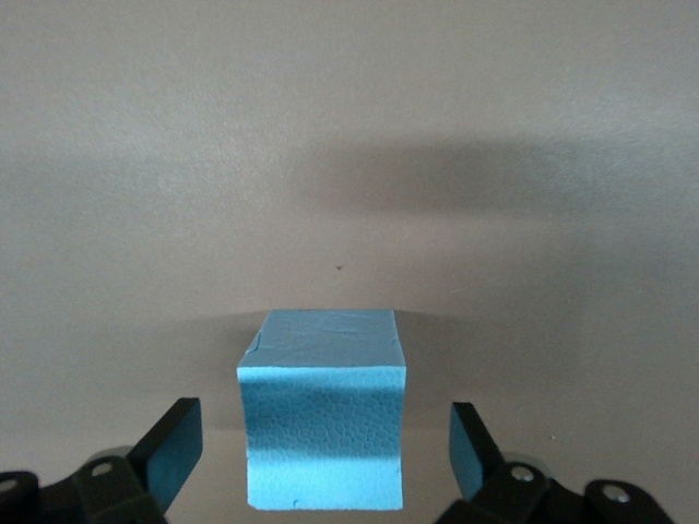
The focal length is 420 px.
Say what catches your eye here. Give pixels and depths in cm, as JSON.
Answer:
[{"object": "block", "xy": [323, 437], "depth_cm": 14.6}]

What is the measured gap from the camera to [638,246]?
0.187m

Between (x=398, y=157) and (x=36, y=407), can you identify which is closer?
(x=398, y=157)

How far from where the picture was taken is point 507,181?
182 millimetres

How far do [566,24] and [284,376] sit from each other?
17.5 centimetres

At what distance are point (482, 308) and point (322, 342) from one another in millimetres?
79

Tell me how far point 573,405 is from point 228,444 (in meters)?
0.171

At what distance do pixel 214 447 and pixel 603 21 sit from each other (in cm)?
25.8

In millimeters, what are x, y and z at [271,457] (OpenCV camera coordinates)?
(-29, 67, 148)

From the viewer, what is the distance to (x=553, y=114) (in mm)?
176

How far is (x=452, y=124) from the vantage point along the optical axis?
0.178m

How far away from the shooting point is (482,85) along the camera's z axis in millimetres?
174

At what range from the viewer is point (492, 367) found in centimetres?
20.0

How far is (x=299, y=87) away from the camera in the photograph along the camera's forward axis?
0.175 meters

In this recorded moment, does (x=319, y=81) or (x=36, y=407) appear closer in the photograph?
(x=319, y=81)

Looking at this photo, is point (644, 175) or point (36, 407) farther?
point (36, 407)

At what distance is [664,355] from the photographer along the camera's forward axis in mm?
198

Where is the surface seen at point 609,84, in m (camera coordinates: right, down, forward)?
(0.106, -0.075, 0.173)
